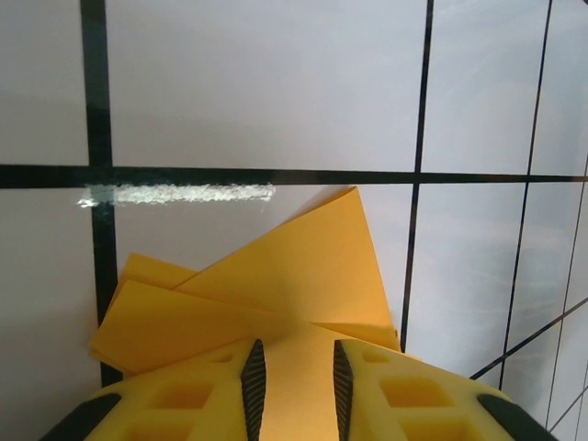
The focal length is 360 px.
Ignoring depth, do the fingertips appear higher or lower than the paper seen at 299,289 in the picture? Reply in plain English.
The fingertips are lower in the picture.
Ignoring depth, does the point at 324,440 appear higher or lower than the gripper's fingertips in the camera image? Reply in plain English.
In the camera image, the point at 324,440 appears lower than the gripper's fingertips.
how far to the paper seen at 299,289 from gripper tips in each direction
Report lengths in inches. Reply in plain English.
Reaching the paper seen at 299,289 means the fingers travel 0.0 inches to the right, 0.4 inches up and 0.5 inches forward.
